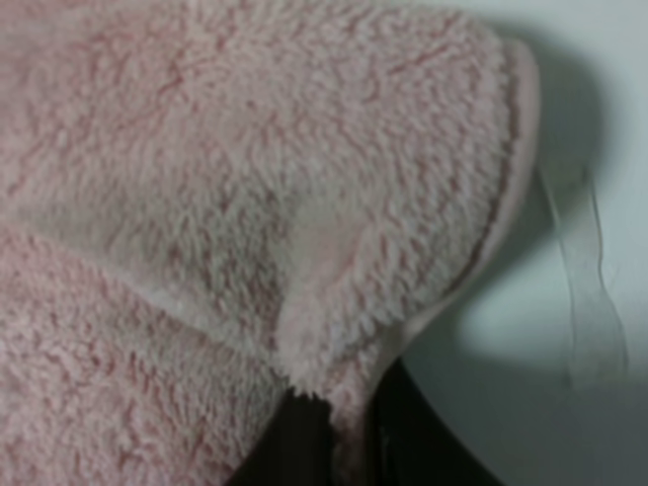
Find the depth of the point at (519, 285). It's roughly 10.9 centimetres from the lens.
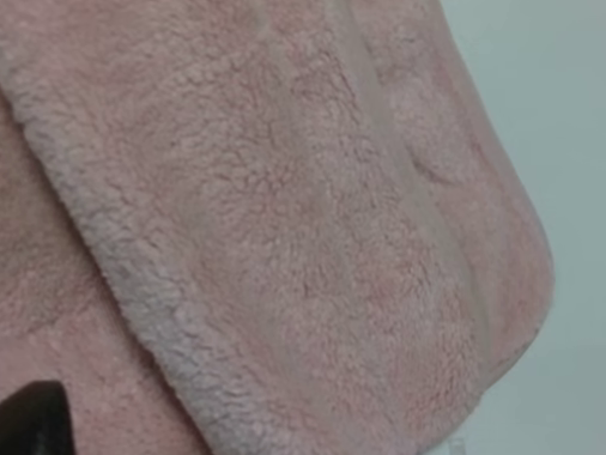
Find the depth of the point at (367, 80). It's roughly 22.5 centimetres from the lens.
